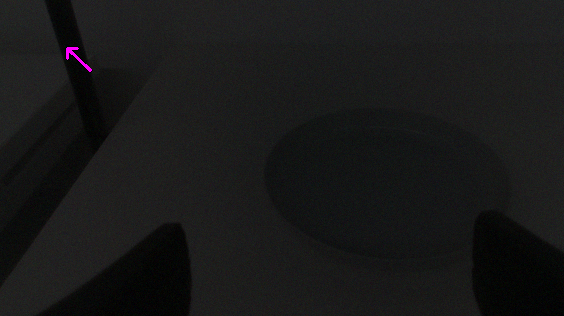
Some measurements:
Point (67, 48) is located 35.8 centimeters from the end effector's fingertips.
